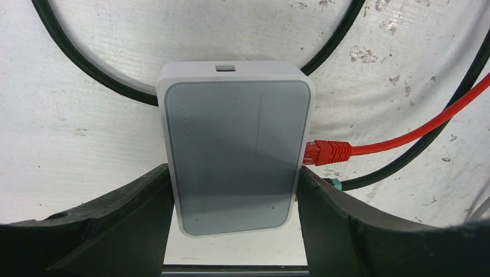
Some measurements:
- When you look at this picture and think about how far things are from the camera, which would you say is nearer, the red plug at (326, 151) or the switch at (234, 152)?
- Of the red plug at (326, 151) and the switch at (234, 152), the lower depth value goes to the switch.
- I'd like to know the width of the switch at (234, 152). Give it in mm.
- The real width of the switch at (234, 152) is roughly 69 mm.
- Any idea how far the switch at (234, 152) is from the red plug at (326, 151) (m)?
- The distance separating the switch at (234, 152) and the red plug at (326, 151) is roughly 0.057 m.
